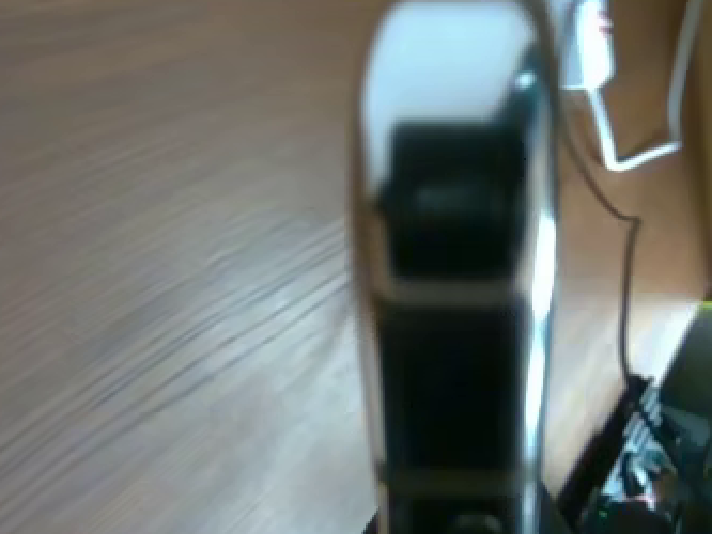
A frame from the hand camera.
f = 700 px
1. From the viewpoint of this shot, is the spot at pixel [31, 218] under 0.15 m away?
no
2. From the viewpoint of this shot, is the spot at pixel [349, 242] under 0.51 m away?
yes
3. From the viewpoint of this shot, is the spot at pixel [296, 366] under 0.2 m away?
no
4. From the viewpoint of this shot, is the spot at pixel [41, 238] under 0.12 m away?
no
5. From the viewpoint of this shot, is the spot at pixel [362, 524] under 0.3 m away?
no
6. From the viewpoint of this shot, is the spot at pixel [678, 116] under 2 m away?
yes
